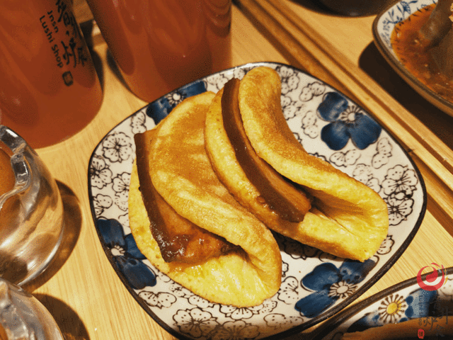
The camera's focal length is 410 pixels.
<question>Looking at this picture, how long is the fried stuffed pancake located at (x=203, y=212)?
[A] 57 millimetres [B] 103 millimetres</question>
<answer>B</answer>
